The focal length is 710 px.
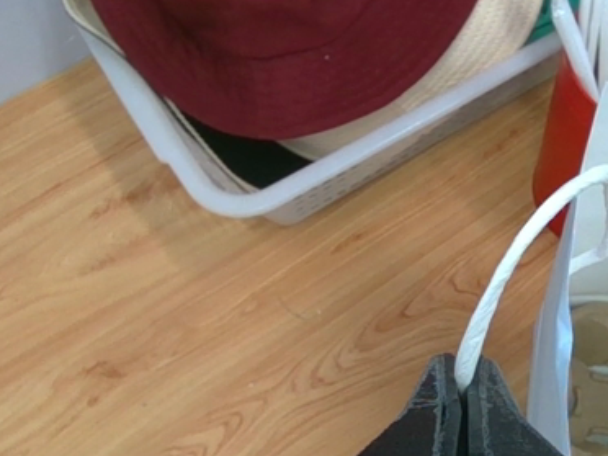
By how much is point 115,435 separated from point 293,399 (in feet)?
0.376

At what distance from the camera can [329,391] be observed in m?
0.466

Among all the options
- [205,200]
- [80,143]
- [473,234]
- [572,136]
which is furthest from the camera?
[80,143]

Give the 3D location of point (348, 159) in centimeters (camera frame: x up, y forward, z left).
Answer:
(3.9, 41.9, -2.8)

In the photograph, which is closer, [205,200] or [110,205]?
[205,200]

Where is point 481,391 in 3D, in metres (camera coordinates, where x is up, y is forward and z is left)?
(-0.027, 0.113, -0.029)

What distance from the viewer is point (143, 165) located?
0.569 metres

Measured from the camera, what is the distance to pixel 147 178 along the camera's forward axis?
0.563 metres

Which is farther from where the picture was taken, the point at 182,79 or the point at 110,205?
the point at 110,205

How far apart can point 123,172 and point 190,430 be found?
20.4cm

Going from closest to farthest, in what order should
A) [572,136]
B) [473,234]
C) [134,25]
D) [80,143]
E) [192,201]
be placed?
[572,136], [134,25], [473,234], [192,201], [80,143]

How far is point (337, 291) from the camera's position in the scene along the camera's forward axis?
0.496 m

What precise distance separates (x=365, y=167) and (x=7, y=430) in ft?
0.939

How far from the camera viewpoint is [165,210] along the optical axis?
548 millimetres

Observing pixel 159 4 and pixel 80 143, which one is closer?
pixel 159 4

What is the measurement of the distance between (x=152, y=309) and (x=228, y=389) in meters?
0.080

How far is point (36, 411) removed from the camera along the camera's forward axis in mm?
499

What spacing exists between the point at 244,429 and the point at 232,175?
164mm

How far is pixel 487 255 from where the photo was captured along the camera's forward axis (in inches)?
19.15

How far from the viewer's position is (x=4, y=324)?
531 millimetres

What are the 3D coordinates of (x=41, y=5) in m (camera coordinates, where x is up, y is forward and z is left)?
(0.156, 0.570, 0.179)

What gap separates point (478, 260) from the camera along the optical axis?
1.595ft
